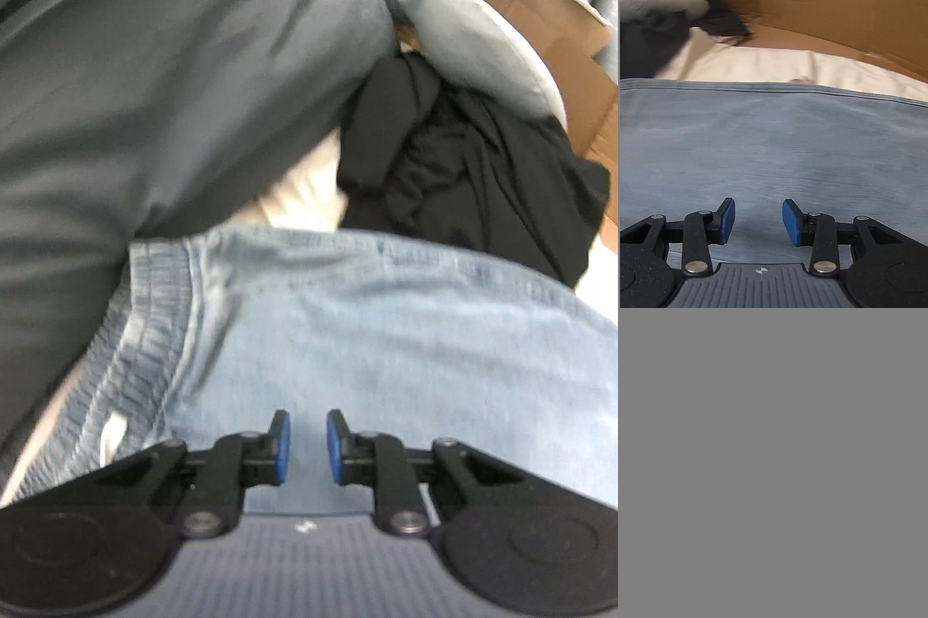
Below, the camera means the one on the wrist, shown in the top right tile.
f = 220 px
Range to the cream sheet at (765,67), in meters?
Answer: 0.326 m
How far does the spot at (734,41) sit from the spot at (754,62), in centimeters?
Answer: 14.2 cm
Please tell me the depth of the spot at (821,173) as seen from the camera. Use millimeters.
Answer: 209 mm
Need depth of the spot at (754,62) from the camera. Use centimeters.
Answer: 33.8 cm
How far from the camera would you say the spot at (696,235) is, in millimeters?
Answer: 71 mm
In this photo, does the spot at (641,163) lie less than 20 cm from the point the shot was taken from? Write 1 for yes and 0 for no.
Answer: 0
